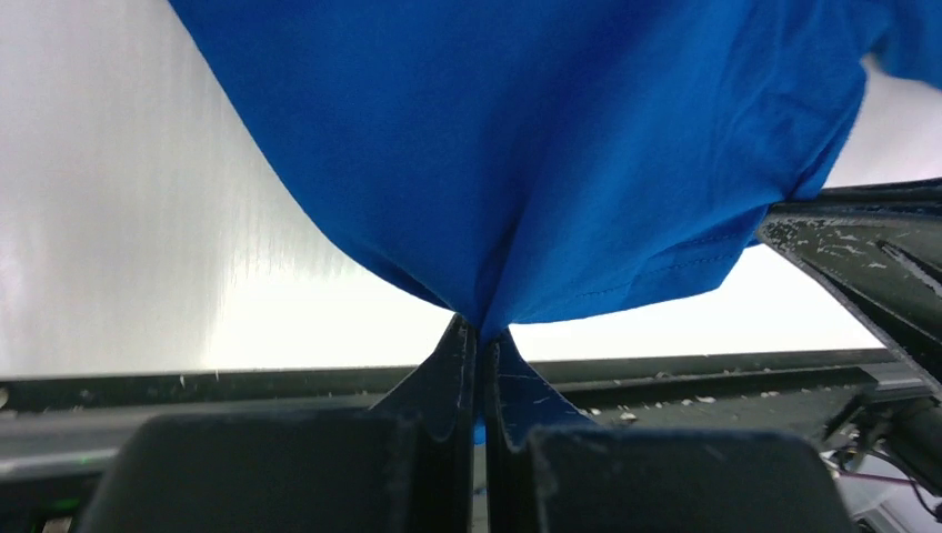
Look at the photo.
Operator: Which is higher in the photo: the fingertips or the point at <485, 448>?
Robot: the fingertips
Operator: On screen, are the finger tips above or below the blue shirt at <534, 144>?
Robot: below
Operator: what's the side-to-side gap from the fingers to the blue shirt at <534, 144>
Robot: 0.6 in right
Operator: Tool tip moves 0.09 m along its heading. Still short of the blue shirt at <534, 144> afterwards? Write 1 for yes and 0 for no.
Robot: 0
